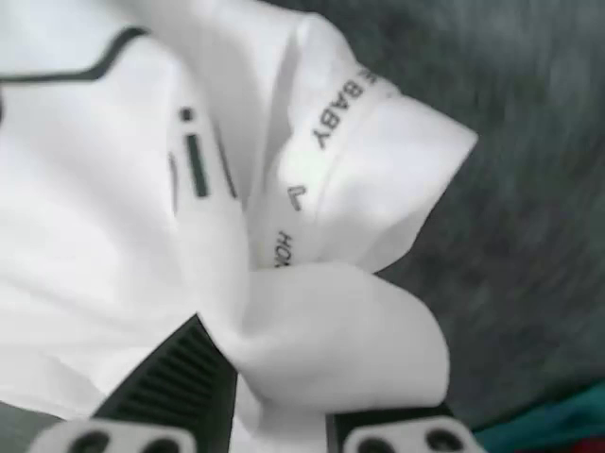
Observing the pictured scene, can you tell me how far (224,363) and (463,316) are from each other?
101 mm

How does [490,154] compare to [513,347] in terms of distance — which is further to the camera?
[513,347]

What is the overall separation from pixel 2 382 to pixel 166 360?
10.8 centimetres

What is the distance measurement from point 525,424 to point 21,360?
0.663ft

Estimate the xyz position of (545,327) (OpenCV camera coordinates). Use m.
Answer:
(0.091, 0.039, 0.165)

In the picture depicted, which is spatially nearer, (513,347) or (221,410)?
(221,410)

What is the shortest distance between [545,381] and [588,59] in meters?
0.126

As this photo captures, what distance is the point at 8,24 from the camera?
0.117 meters

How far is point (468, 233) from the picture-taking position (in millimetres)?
148

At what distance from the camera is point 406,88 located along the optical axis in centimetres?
12.8

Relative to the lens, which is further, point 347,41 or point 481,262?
point 481,262

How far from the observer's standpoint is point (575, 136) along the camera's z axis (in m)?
0.133

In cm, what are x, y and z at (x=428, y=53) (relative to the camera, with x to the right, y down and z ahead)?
(3.4, -5.0, 12.3)

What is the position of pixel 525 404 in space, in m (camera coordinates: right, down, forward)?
(0.091, 0.076, 0.183)

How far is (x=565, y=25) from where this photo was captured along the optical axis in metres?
0.120

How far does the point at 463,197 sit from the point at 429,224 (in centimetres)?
1.4

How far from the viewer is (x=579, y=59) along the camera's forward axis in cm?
12.4

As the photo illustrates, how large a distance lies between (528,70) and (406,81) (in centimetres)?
3.6

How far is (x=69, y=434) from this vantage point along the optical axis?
0.069 metres

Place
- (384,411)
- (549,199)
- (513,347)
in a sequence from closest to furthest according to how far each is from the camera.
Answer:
1. (384,411)
2. (549,199)
3. (513,347)

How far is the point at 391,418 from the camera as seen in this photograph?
0.274ft

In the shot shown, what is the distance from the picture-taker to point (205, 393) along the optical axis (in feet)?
0.292

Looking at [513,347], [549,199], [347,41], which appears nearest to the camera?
[347,41]
